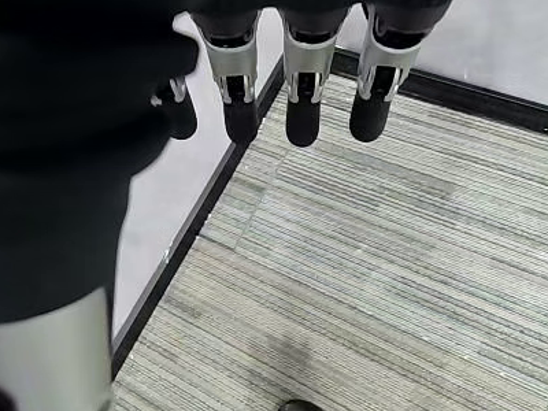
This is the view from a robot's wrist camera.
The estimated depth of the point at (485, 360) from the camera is 58.1 centimetres.
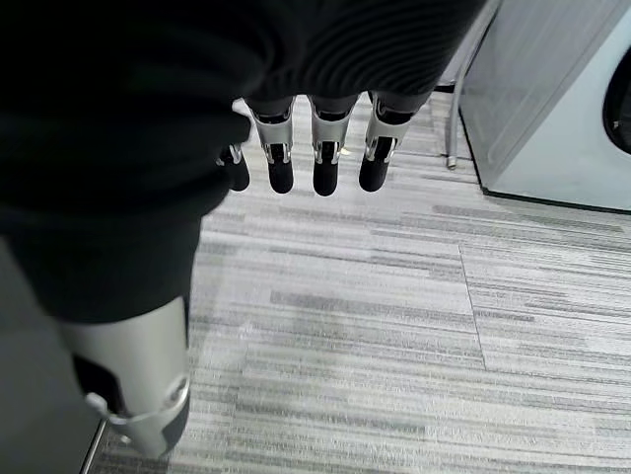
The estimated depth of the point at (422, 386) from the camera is 57.3 centimetres.
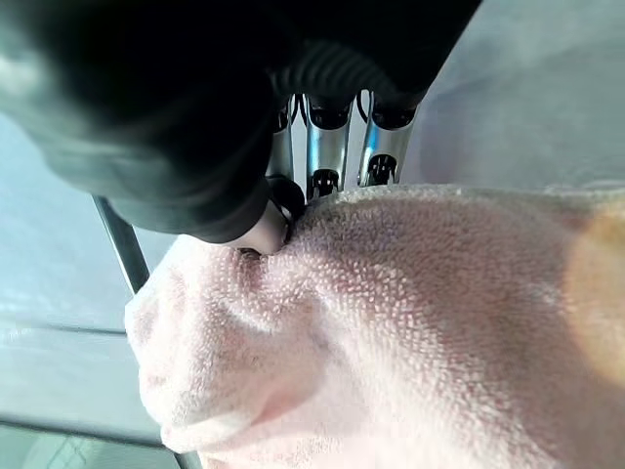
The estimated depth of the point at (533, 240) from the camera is 13.0 centimetres.
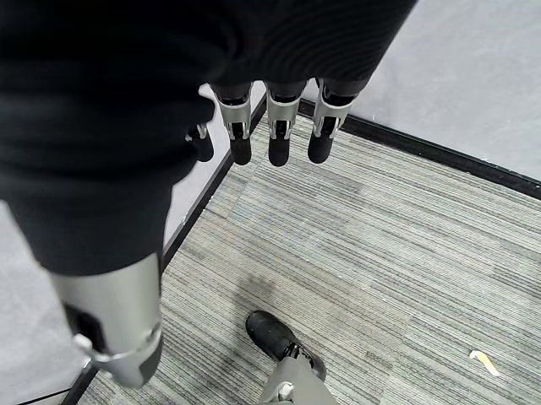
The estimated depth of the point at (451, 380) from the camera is 52.1 centimetres.
